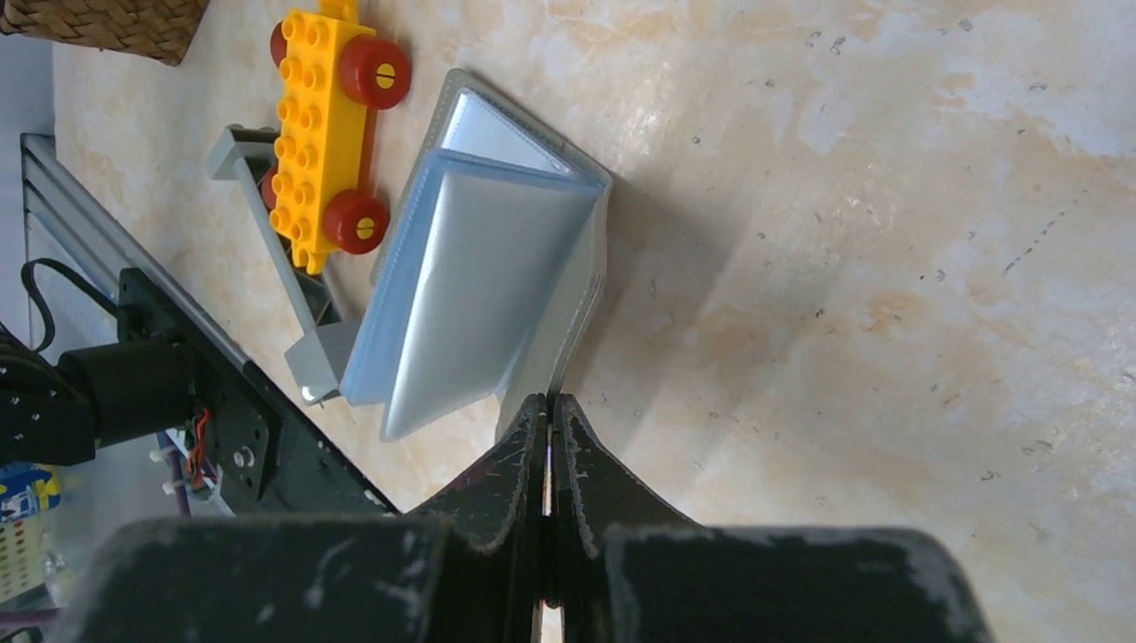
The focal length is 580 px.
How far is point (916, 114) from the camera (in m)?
0.148
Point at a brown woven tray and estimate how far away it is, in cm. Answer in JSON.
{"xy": [144, 27], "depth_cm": 30.0}
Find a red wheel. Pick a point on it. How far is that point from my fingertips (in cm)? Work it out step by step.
Where the fingertips would meet: at (552, 405), depth: about 14.9 cm
Red wheel: at (373, 59), depth: about 22.6 cm
Forward = object depth - fingertip depth = 22.6 - 14.9 = 7.7 cm
Right of the fingertips: about -7.3 cm
Down from the fingertips: about -12.5 cm
Total distance = sqrt(forward^2 + right^2 + down^2) = sqrt(7.7^2 + (-7.3)^2 + (-12.5)^2) = 16.4 cm
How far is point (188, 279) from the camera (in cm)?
39.0
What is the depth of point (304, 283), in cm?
28.0
